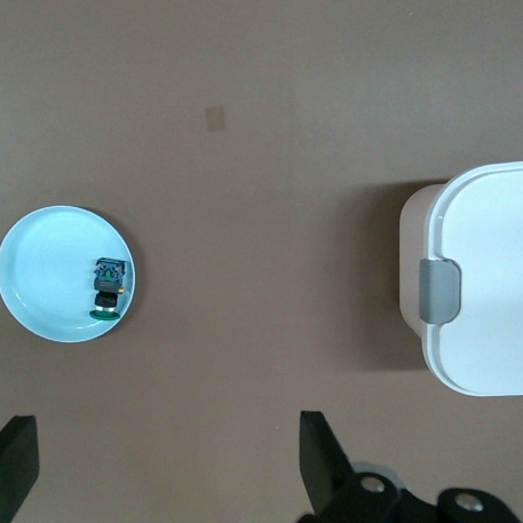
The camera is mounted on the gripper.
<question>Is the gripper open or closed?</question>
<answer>The gripper is open.</answer>
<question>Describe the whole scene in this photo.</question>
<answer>A round, pale blue plate with a small toy figure on it sits on the left of a plain brownish-grey surface. On the right is a white lidded container with a grey clasp, partly cut off by the edge of the photo. Black gripper fingers reach in from the bottom.</answer>
<question>Which horizontal and vertical shift centers the end effector on the box at (493, 283) in centimetres?</question>
<answer>Move 29.7 cm right and 1.0 cm up to align with the box at (493, 283).</answer>
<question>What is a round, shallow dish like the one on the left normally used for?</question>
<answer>Serving or holding food.</answer>
